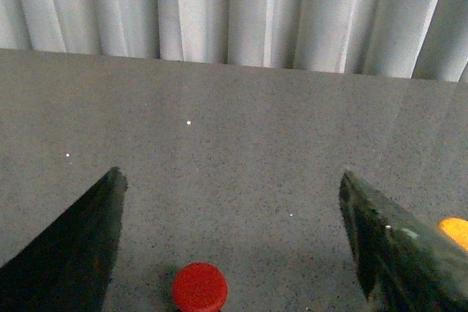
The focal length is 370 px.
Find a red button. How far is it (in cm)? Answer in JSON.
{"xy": [200, 290], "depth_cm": 25.0}
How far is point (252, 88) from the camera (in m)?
0.65
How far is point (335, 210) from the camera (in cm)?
40.7
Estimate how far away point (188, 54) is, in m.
0.70
